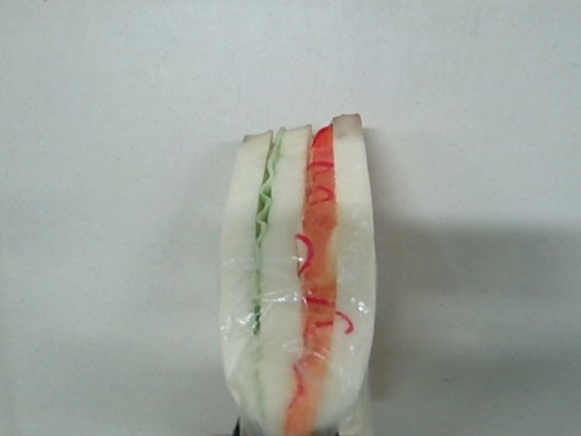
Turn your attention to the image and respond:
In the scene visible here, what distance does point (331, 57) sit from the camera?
209mm

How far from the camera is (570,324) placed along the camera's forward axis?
0.209m

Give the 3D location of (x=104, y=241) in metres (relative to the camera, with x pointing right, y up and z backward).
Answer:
(-0.085, -0.011, -0.237)

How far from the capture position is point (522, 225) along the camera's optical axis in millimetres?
206

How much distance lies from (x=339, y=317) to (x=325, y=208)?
0.040 meters

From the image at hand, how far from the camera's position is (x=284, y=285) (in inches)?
6.02

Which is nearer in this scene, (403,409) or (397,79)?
(397,79)

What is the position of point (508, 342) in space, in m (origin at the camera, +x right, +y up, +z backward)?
(0.098, -0.056, -0.215)

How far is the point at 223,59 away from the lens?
216mm

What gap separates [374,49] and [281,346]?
0.422 feet

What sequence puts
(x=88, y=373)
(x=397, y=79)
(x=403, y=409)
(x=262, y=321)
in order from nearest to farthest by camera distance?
(x=262, y=321) < (x=397, y=79) < (x=403, y=409) < (x=88, y=373)

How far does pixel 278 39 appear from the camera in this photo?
0.694 feet

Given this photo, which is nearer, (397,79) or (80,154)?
(397,79)

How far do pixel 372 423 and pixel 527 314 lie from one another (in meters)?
0.089

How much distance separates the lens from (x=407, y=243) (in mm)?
215

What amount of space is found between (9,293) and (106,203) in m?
0.069

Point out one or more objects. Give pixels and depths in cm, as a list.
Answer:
- tray [559,132]: 19.9 cm
- sandwich [300,298]: 14.9 cm

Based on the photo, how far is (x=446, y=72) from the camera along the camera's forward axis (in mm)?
203
